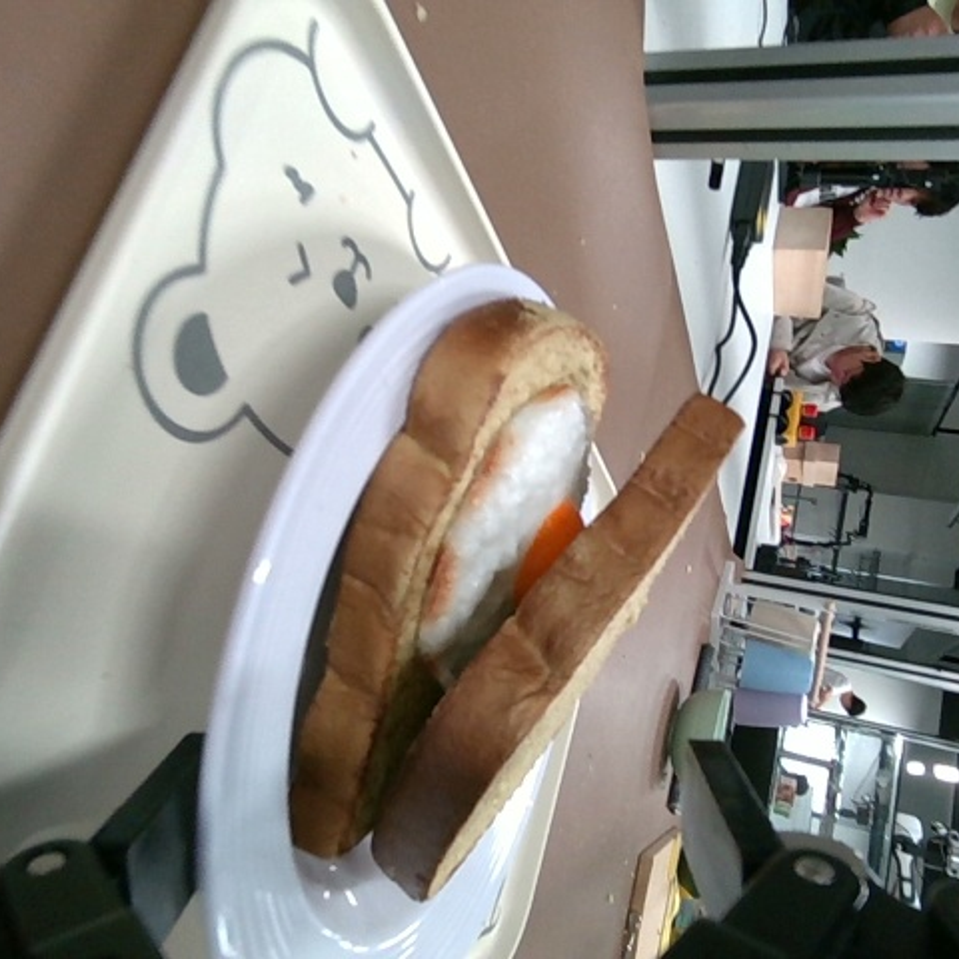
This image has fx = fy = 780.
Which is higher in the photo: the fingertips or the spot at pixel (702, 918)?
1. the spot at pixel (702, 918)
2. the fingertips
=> 2
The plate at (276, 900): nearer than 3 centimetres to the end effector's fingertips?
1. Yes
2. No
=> 2
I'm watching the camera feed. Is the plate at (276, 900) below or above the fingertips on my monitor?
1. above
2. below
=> 2
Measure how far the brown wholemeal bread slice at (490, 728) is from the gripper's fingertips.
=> 0.013 metres.
